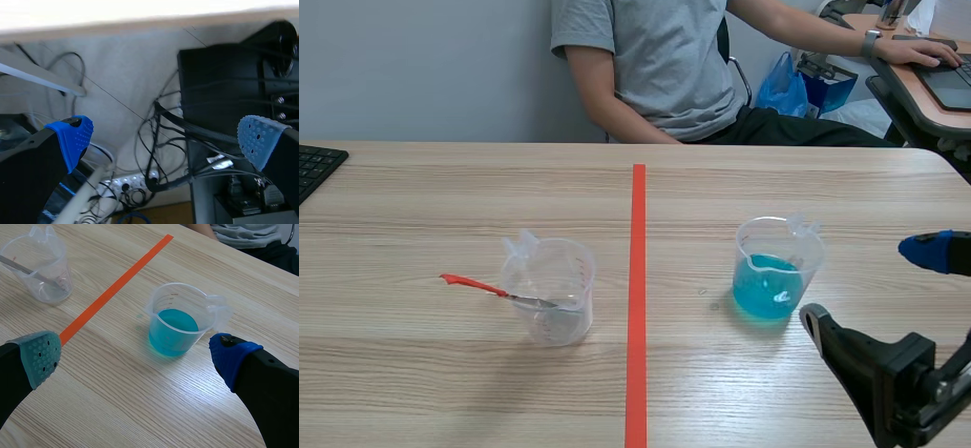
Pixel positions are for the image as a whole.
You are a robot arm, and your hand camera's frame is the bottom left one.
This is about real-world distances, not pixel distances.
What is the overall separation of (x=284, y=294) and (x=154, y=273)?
11.64 inches

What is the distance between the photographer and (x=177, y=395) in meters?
0.277

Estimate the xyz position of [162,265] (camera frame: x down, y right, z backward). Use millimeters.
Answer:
(-157, 24, -413)

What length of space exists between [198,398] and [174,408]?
0.040m

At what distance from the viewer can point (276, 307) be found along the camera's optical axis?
38.6 centimetres

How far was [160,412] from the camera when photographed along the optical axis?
0.863 feet

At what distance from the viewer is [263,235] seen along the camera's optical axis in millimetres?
698

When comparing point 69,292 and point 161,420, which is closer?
point 161,420

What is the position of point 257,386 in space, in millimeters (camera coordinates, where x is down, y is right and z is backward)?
(22, 45, -78)

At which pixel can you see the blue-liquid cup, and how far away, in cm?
[179, 324], 31.3 cm

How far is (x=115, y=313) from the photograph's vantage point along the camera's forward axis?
1.106 feet

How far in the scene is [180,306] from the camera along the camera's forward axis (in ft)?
0.994

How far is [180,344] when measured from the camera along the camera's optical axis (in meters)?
0.257

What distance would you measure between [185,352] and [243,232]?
0.628 metres

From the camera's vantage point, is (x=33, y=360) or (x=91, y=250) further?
(x=91, y=250)

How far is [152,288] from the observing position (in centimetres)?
37.7

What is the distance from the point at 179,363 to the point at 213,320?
92 mm

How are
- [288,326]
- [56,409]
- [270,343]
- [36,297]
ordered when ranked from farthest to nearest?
[288,326] → [270,343] → [36,297] → [56,409]
